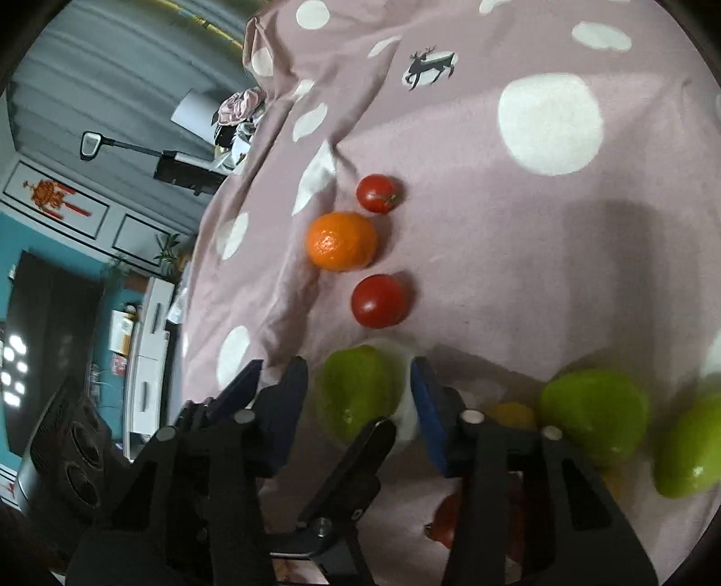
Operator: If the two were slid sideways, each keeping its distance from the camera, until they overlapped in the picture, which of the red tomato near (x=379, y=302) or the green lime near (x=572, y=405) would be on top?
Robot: the green lime
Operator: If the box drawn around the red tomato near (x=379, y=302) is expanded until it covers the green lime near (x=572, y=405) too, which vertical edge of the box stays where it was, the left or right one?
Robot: left
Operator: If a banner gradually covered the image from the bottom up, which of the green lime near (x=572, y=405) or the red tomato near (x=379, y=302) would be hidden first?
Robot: the green lime
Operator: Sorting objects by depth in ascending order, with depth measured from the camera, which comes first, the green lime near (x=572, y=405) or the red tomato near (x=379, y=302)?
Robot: the green lime
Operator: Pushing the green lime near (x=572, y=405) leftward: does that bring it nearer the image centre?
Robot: yes
